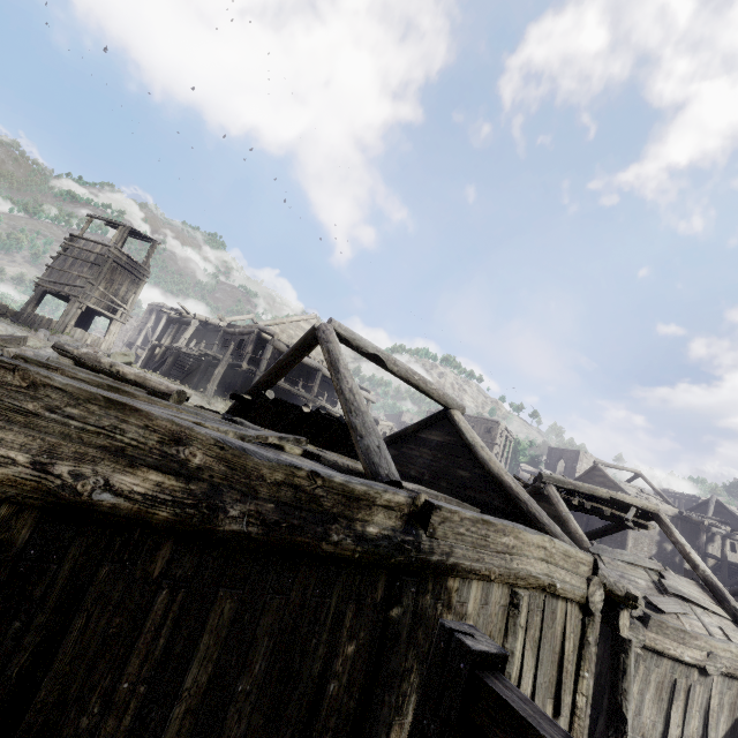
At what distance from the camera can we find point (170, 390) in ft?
27.2

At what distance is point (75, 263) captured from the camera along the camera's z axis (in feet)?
75.7

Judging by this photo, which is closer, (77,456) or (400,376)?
(77,456)

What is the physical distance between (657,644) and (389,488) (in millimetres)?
10999

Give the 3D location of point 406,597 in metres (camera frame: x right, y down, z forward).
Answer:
(0.43, 2.63, 4.23)

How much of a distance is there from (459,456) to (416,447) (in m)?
1.71

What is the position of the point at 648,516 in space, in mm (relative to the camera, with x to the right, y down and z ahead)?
(11592, 6095, 15297)

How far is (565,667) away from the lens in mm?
6055

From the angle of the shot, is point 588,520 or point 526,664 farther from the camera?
point 588,520

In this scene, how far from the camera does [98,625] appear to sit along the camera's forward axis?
2693 millimetres

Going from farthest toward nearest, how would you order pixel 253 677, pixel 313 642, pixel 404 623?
pixel 404 623
pixel 313 642
pixel 253 677

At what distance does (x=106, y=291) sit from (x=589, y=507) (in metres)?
28.9

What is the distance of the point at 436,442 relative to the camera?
11023 millimetres

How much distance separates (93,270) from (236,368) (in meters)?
10.5

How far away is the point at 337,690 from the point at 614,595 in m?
6.28

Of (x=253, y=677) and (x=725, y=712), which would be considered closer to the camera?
(x=253, y=677)

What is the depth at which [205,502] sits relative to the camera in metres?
3.08

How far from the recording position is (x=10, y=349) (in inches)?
188

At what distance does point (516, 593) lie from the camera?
17.9 ft

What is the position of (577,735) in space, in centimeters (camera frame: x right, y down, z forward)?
(349, 614, 618)

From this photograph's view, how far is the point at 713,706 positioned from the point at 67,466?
16.0 metres

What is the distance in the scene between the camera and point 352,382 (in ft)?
22.5

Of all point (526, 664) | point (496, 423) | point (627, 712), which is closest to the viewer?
point (526, 664)
